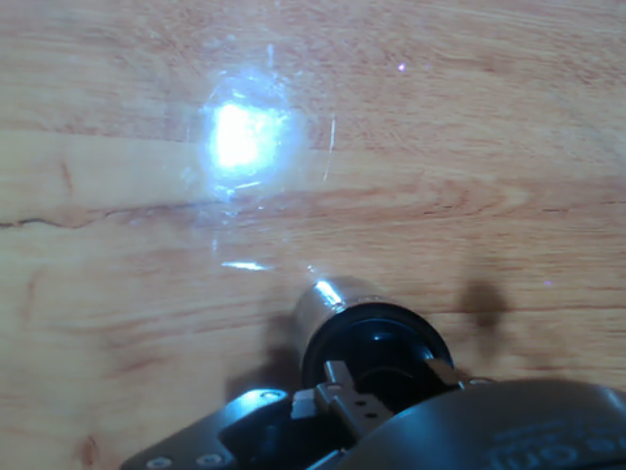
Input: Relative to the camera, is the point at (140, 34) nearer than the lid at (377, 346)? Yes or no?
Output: no
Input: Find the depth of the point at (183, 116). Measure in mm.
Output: 350
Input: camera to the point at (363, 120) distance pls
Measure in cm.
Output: 36.0
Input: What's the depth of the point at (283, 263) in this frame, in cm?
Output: 35.8
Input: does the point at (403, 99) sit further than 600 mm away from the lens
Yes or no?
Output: no
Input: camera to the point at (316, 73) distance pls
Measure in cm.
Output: 35.6
